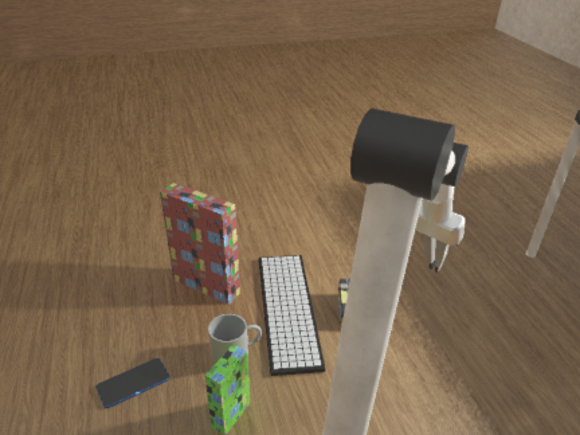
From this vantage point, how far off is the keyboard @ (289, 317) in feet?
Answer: 4.4
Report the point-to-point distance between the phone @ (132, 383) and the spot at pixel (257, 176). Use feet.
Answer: 3.3
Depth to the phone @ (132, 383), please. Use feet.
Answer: 3.8
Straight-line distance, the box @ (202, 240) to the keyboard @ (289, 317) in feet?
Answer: 1.0
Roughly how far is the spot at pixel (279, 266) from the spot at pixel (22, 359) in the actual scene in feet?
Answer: 2.3
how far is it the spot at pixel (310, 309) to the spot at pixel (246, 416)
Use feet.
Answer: 1.2
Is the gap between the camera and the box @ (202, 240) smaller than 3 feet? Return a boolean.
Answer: False
